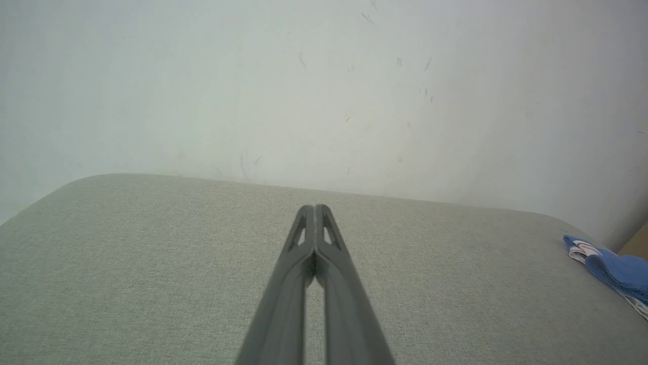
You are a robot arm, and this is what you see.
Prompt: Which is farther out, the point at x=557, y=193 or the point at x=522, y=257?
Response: Probably the point at x=557, y=193.

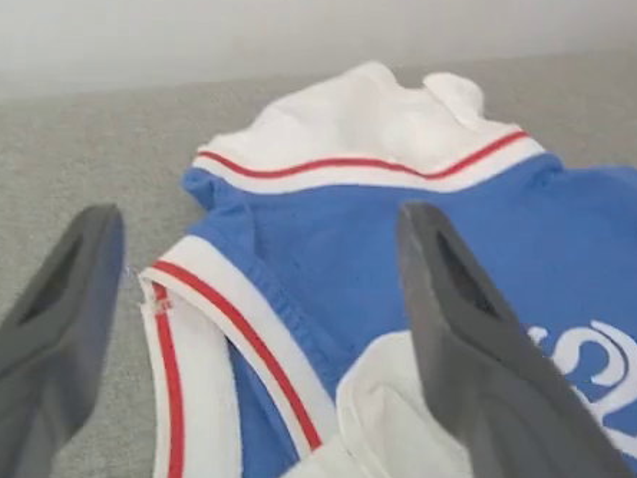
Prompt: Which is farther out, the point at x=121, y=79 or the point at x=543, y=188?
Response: Probably the point at x=121, y=79.

